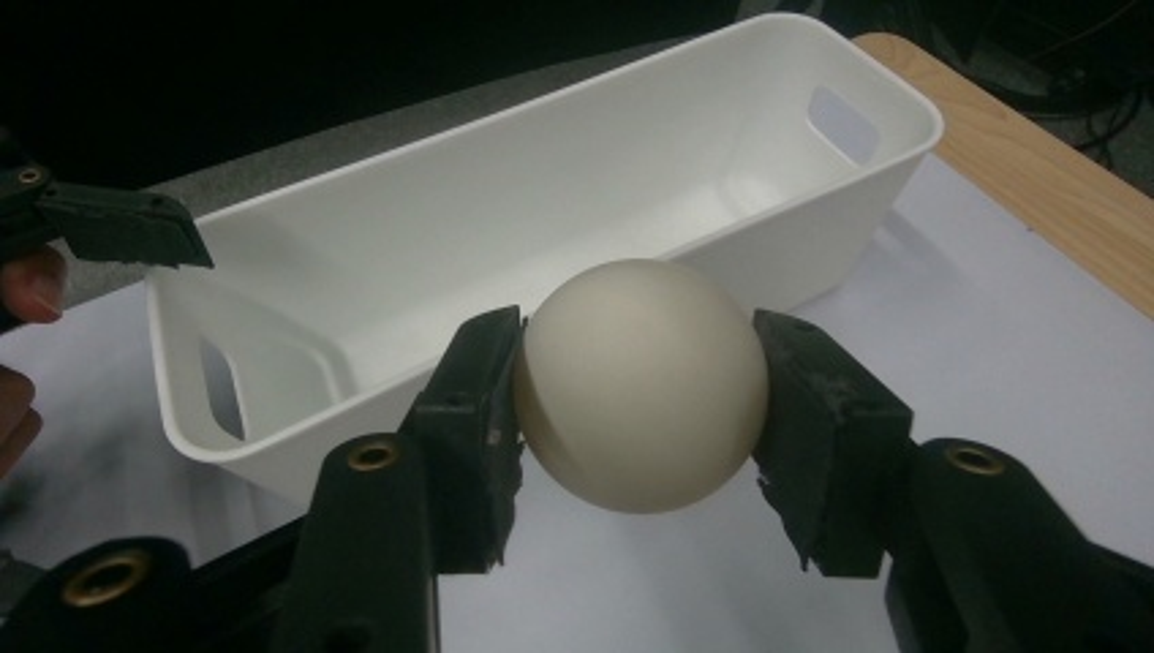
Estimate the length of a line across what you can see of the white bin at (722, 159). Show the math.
True span ≈ 27.5 cm
Opposite edges: (161, 397), (916, 94)
Span in pixels = sqrt((916 - 161)^2 + (397 - 94)^2) = 814 px
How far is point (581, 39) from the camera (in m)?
1.21
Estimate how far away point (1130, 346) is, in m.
0.27
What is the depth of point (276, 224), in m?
0.22
